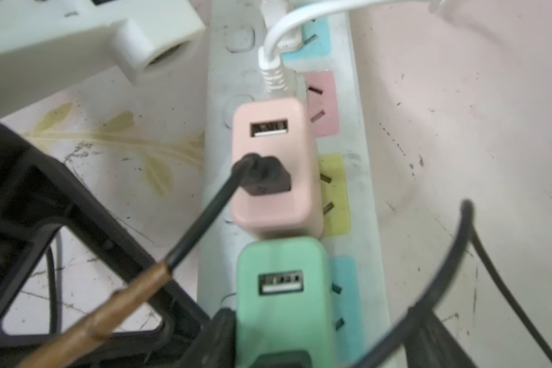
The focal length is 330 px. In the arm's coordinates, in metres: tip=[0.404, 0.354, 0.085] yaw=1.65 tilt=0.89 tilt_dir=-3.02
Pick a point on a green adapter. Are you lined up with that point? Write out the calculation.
Green adapter: at (286, 335)
Going straight down, the gripper lands at: (320, 325)
Gap right in the image ≈ -0.008 m
Gap up in the image ≈ -0.002 m
Image right, in the arm's axes = (cos(yaw), sin(yaw)) = (cos(1.65), sin(1.65)) = (-0.079, 0.997)
Image up, in the arm's axes = (-sin(yaw), cos(yaw)) = (-0.997, -0.079)
Move = gap right × image right + gap up × image up = -0.008 × (-0.079, 0.997) + (-0.002) × (-0.997, -0.079) = (0.003, -0.008) m
Target = tip + move = (0.404, 0.354) + (0.003, -0.008) = (0.407, 0.346) m
Length of the move = √(0.003² + (-0.008)²) = 0.009 m
Lined up (within 0.02 m)? 0.009 < 0.02, so yes
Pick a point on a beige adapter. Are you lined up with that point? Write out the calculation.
Beige adapter: at (270, 123)
Going straight down, the gripper lands at: (320, 325)
Gap right in the image ≈ -0.016 m
Gap up in the image ≈ 0.053 m
Image right, in the arm's axes = (cos(yaw), sin(yaw)) = (cos(1.65), sin(1.65)) = (-0.079, 0.997)
Image up, in the arm's axes = (-sin(yaw), cos(yaw)) = (-0.997, -0.079)
Move = gap right × image right + gap up × image up = -0.016 × (-0.079, 0.997) + 0.053 × (-0.997, -0.079) = (-0.052, -0.020) m
Target = tip + move = (0.404, 0.354) + (-0.052, -0.020) = (0.352, 0.334) m
Length of the move = √((-0.052)² + (-0.020)²) = 0.056 m
Lined up (within 0.02 m)? 0.056 ≥ 0.02, so no
